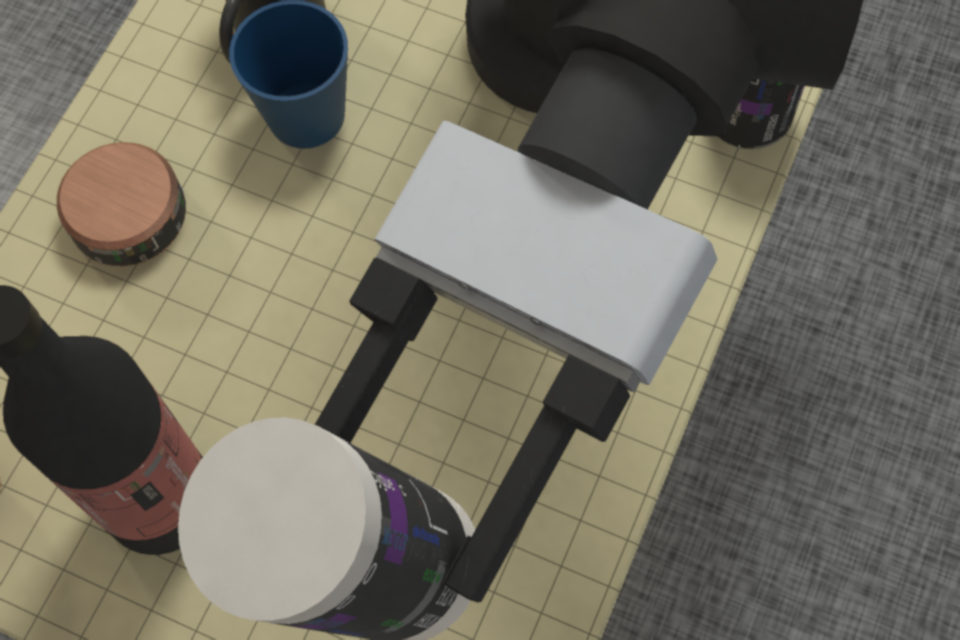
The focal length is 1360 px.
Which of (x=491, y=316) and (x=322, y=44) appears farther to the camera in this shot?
(x=322, y=44)

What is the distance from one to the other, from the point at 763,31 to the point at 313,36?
1.630 ft

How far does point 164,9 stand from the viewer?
1048mm

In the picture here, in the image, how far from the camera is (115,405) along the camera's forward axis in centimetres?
70.1

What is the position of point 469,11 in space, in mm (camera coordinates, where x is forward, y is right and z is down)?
(997, -8, -226)

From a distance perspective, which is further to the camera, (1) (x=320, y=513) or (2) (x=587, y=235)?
(2) (x=587, y=235)

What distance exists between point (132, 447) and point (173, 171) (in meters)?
0.29

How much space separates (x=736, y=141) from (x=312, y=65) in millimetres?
313

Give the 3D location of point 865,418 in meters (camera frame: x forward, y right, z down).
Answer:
(1.606, 0.456, 0.116)

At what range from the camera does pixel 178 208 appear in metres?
0.95

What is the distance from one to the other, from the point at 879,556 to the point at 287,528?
4.024 ft

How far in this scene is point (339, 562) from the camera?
1.436ft

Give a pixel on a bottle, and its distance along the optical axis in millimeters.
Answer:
(320,535), 442 millimeters

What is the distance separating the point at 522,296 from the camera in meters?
0.53

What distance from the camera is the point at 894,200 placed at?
5.641ft

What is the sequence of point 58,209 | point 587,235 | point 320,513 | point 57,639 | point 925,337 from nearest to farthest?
point 320,513
point 587,235
point 57,639
point 58,209
point 925,337

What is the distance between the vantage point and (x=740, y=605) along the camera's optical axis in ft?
5.00

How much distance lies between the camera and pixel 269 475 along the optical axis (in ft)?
1.49
